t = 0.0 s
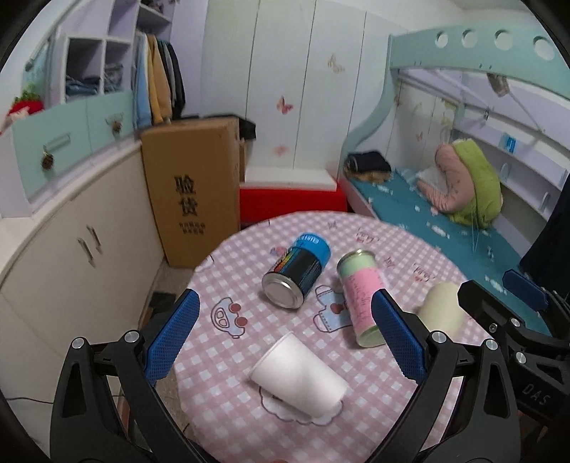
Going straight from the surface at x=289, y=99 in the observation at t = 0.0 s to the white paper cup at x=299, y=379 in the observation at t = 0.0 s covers 1.604 m.
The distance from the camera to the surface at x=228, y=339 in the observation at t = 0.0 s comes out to 0.248 m.
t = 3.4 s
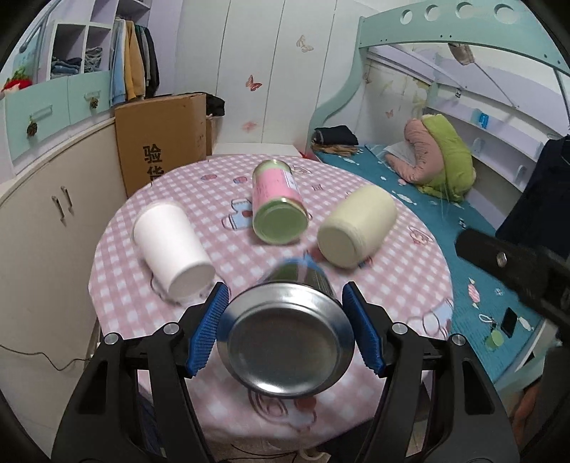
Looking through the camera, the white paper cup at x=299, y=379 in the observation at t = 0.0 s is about 0.164 m away.
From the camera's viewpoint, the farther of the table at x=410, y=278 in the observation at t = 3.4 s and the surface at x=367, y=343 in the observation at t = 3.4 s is the table at x=410, y=278 in the observation at t = 3.4 s.
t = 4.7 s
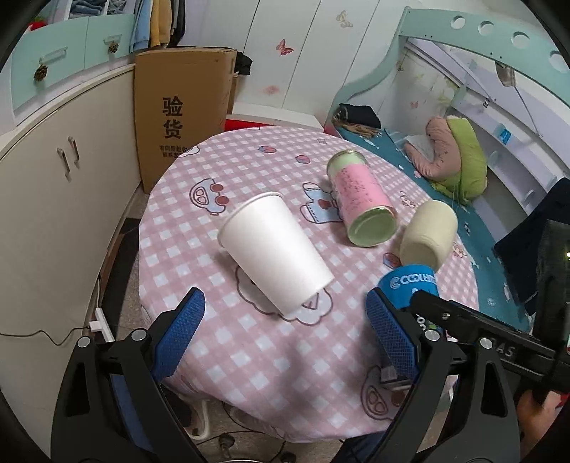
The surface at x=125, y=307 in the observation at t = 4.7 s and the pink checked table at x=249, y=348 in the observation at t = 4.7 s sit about 0.865 m from each other.
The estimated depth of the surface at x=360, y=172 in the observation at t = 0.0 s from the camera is 1.448 m.
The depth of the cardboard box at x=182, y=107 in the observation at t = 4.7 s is 0.783 m.
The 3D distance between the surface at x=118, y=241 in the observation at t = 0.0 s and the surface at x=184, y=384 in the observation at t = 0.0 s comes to 0.779 m.
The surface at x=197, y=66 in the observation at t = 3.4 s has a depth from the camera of 1.165 m.
